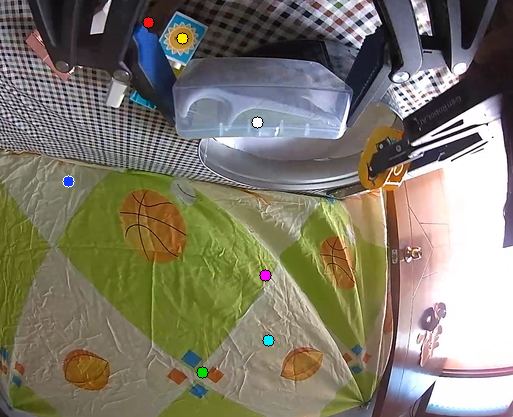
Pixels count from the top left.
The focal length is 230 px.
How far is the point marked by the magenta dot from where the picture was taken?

55.5cm

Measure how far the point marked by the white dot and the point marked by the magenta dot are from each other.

50.7cm

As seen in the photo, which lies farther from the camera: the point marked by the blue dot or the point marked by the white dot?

the point marked by the blue dot

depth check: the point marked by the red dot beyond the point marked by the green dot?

no

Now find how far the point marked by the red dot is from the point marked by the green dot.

62.6cm

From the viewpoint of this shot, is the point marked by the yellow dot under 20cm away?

yes

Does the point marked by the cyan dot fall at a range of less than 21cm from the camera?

no

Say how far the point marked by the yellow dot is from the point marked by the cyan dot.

60.8cm

